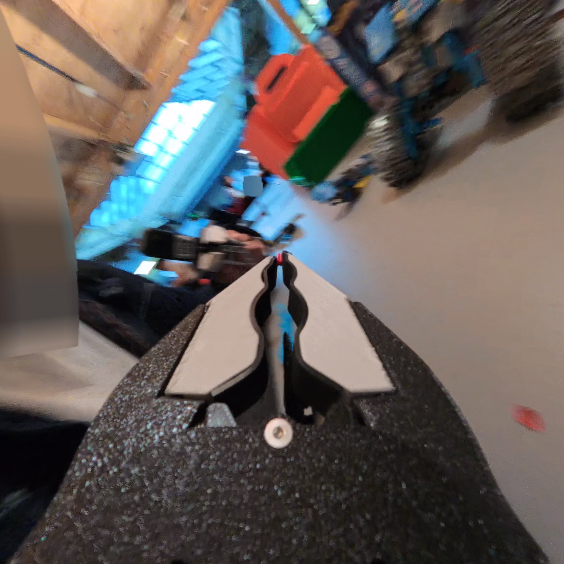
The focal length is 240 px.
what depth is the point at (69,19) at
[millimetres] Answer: 2716 mm
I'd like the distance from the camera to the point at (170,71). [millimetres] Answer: 4170 mm
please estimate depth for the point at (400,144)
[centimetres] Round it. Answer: 28 cm
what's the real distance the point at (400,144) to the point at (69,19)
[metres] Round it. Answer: 4.55 m
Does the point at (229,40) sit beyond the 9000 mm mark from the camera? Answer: No
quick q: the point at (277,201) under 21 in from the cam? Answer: No
